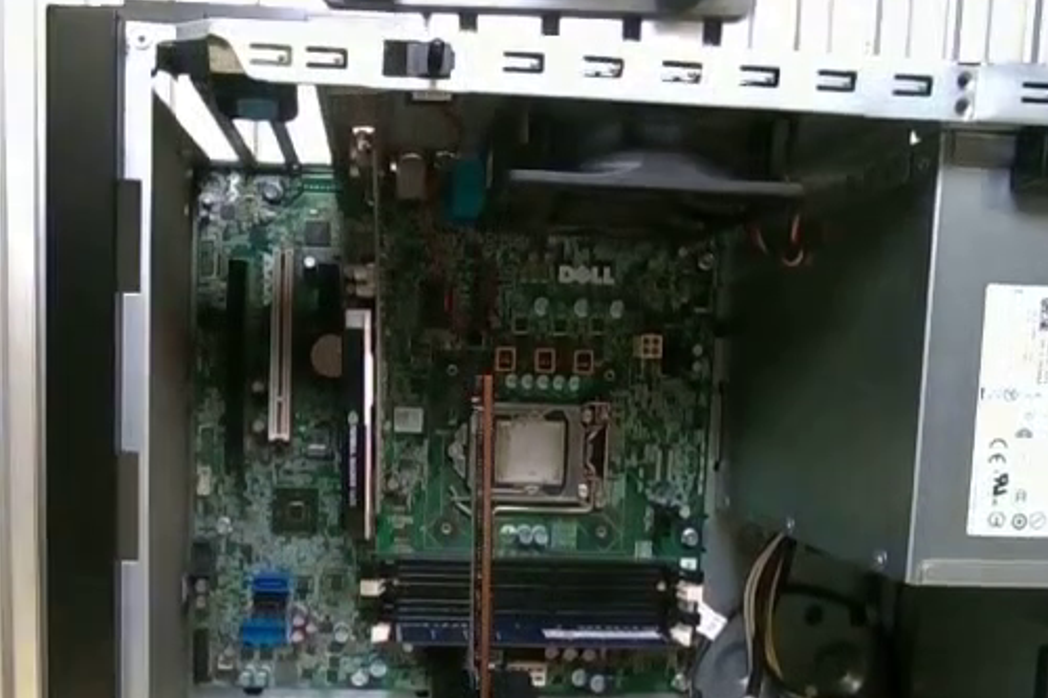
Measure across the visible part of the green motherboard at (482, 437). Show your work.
Actual size ≈ 24.3 cm
Edges: (195, 430), (706, 443)
Apparent size = √((706 − 195)² + (443 − 430)²) = 511 px
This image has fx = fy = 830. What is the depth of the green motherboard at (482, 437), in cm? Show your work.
Distance = focal length × actual size ÷ apparent size = 830 × 24.3 ÷ 511 = 39.5 cm
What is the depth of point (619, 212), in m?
0.296
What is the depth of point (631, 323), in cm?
39.2
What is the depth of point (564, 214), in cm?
30.3
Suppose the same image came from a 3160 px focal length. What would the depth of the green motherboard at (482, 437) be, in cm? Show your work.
Distance = focal length × actual size ÷ apparent size = 3160 × 24.3 ÷ 511 = 150.3 cm
